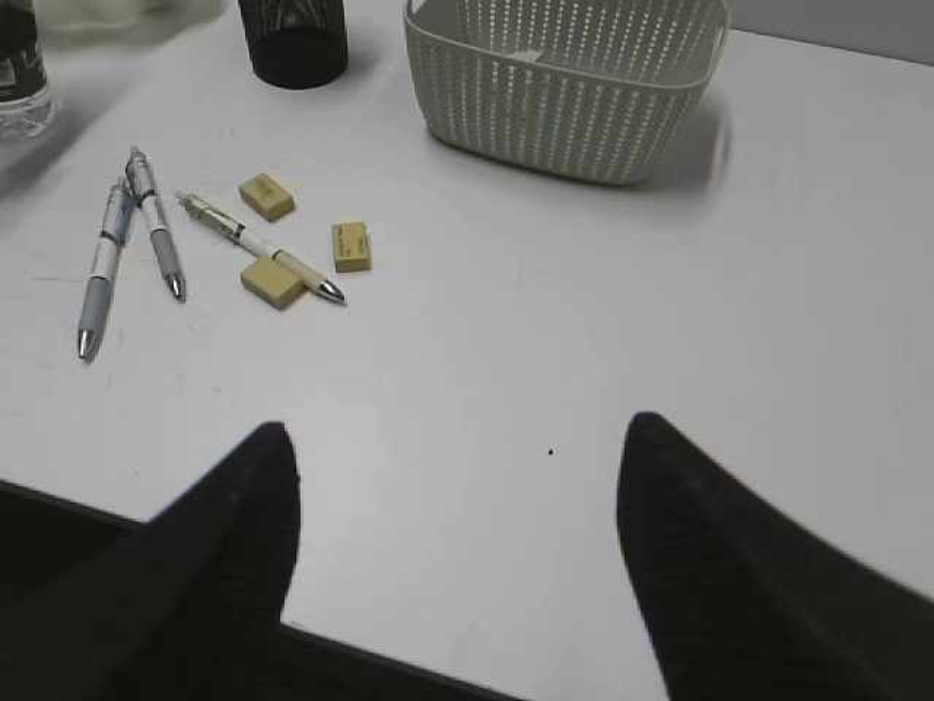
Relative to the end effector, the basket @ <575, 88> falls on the right.
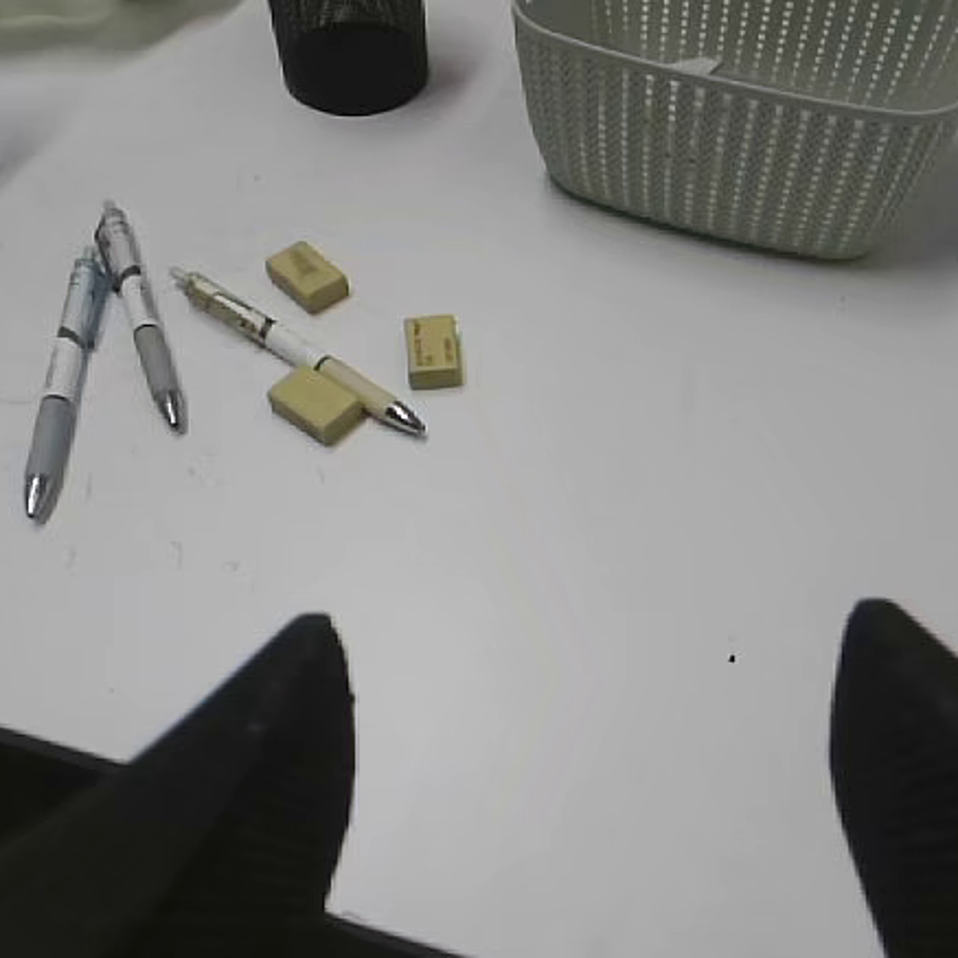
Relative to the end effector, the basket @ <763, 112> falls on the right.
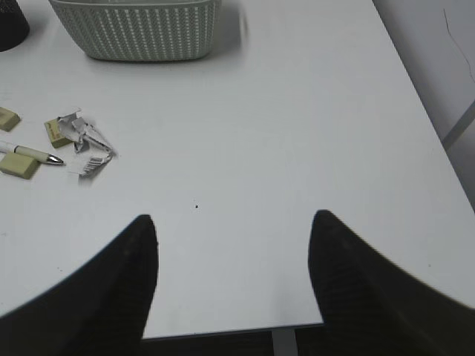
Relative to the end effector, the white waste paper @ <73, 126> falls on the left.
